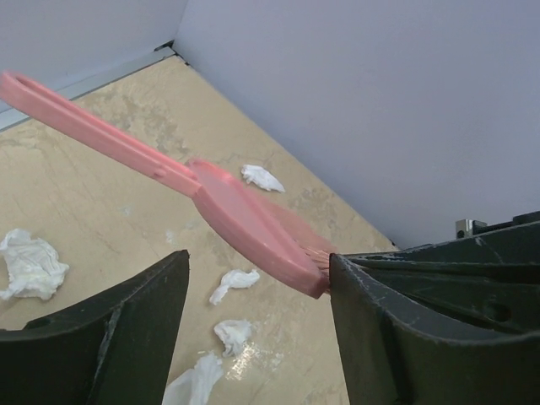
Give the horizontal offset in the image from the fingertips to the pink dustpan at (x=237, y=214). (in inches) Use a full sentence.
Centering the tool tip on the pink dustpan at (x=237, y=214) calls for a sideways translation of 0.3 inches to the left.
